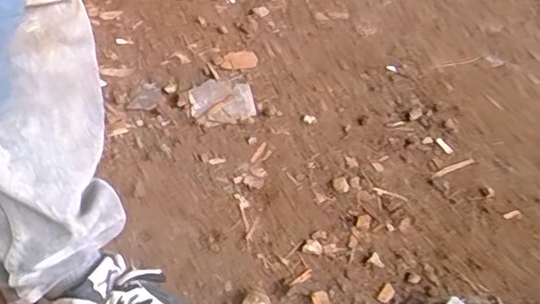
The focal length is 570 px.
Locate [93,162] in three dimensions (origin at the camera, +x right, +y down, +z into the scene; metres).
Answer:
(-0.150, 0.009, 0.479)

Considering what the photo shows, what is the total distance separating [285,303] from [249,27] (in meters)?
0.62

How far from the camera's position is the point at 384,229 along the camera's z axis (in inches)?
28.74

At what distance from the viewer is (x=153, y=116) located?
874 millimetres

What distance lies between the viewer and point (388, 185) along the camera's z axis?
0.79m

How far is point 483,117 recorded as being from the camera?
2.939 feet

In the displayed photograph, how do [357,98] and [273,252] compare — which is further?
[357,98]

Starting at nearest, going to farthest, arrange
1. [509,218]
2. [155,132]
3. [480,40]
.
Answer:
[509,218], [155,132], [480,40]

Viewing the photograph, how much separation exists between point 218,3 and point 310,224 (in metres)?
0.61

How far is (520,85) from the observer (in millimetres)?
950

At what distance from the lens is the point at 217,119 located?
87.0 centimetres

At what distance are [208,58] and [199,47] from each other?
0.04m

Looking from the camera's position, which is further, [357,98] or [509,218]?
[357,98]

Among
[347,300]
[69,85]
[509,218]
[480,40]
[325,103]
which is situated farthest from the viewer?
[480,40]

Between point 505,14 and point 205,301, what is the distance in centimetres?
83.0

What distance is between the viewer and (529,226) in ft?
2.43

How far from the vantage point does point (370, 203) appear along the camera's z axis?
75.7 cm

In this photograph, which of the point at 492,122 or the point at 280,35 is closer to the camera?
the point at 492,122

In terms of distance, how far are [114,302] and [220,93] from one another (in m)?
0.47

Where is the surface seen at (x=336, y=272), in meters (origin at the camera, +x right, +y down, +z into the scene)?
(0.080, 0.144, 0.676)

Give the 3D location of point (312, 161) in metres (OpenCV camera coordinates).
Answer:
(0.061, 0.014, 0.819)

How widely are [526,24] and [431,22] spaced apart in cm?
17.5

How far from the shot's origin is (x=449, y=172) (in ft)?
2.64
